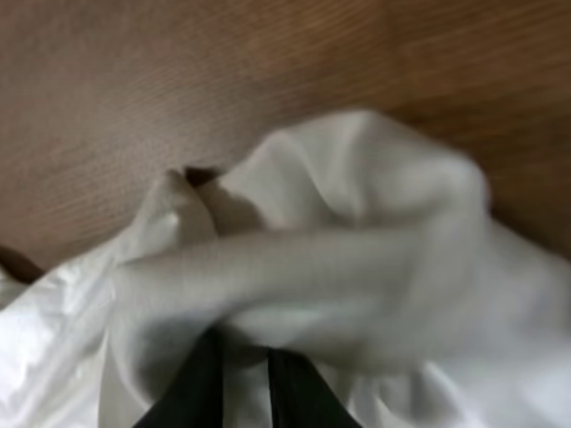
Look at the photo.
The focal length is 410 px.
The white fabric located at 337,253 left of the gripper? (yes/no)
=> no
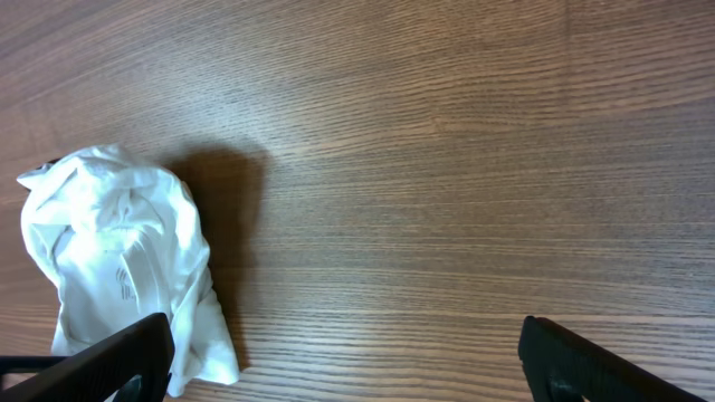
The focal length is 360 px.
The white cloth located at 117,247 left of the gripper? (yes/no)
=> yes
